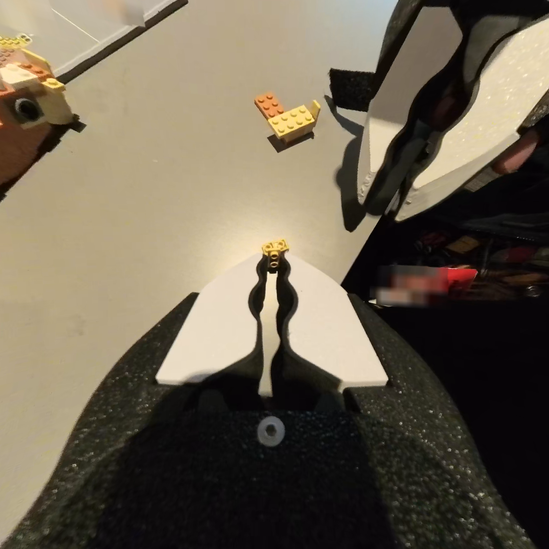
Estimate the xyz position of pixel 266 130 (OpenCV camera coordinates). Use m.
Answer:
(-0.006, -0.113, 0.180)

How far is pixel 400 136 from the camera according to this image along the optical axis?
0.408ft

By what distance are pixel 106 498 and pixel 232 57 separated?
0.898 ft

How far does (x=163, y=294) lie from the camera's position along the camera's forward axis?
14.1 cm

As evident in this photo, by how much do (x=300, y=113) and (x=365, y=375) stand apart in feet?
0.598

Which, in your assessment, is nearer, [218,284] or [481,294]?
[218,284]

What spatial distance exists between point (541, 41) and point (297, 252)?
13.6 cm

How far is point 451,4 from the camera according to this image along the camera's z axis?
10.9cm

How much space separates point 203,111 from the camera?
180mm

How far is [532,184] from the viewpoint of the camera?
0.563ft

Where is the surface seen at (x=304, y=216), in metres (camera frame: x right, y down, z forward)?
(0.021, -0.041, 0.164)

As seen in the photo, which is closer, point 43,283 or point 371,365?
point 371,365

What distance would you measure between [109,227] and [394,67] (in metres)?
0.189

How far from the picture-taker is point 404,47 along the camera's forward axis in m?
0.119

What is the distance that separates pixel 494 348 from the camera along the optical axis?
0.134 metres

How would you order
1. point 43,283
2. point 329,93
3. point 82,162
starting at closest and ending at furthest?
point 43,283 < point 82,162 < point 329,93

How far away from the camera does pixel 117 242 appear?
147 mm
